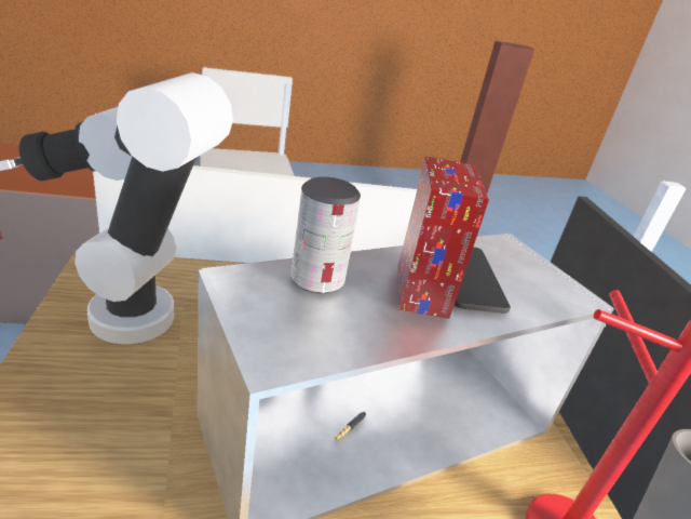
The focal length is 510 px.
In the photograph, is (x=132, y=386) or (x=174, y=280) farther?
(x=174, y=280)

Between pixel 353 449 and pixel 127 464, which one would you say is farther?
pixel 353 449

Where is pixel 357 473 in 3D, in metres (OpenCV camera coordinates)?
(0.016, 0.282, 0.670)

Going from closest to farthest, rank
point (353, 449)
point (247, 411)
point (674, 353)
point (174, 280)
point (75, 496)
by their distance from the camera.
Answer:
point (247, 411)
point (674, 353)
point (75, 496)
point (353, 449)
point (174, 280)

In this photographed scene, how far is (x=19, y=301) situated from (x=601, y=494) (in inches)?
79.11

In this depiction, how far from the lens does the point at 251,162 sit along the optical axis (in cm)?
249.6

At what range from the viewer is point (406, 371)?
0.852 meters

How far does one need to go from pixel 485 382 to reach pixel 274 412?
362 mm

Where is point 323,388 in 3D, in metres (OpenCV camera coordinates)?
(-0.034, 0.200, 0.789)

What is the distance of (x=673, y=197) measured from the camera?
1.728 m

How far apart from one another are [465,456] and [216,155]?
2.117 m

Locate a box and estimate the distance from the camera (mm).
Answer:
[439, 236], 537 mm

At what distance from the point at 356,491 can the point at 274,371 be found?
26.9cm

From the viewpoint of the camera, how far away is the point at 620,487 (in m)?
0.901

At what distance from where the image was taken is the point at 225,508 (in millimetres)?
609

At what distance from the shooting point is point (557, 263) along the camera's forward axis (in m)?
1.142

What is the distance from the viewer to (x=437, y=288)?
0.570 m

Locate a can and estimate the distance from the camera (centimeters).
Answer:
(324, 234), 54.8 centimeters

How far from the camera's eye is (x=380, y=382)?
0.820 metres
